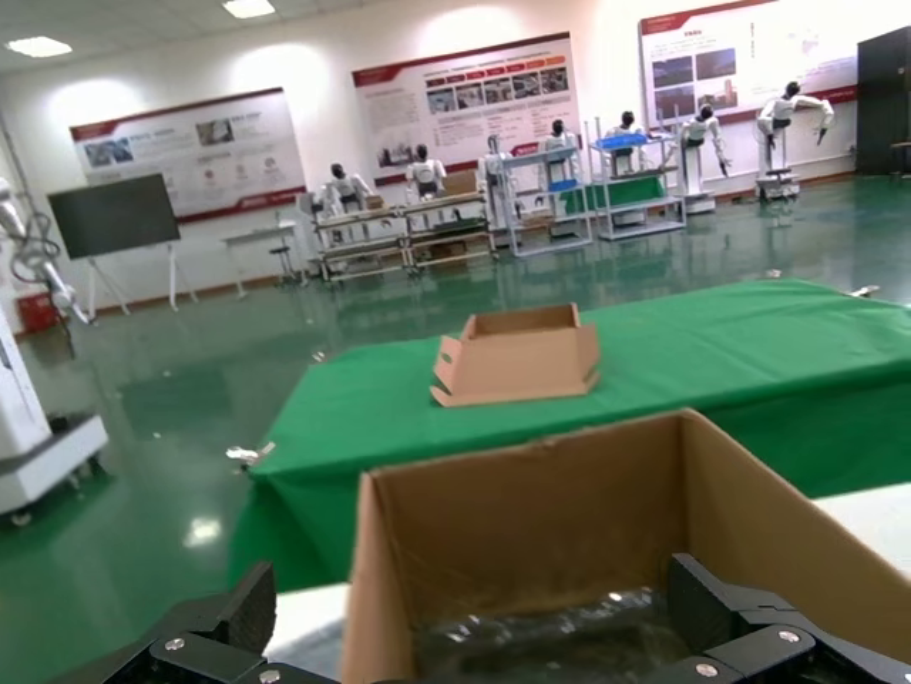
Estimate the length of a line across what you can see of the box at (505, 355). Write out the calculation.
Physical span ≈ 29.7 cm
Endpoints: (436, 363), (598, 346)
Span in pixels = sqrt((598 - 436)^2 + (363 - 346)^2) = 163 px
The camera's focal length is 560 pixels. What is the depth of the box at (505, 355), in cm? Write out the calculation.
Distance from the camera = focal length * physical span / span in pixels = 560 * 29.7 / 163 = 102.0 cm
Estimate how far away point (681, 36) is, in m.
7.419
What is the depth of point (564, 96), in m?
7.718
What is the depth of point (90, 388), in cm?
437.6
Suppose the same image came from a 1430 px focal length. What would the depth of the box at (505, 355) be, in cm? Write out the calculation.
Distance from the camera = focal length * physical span / span in pixels = 1430 * 29.7 / 163 = 260.6 cm
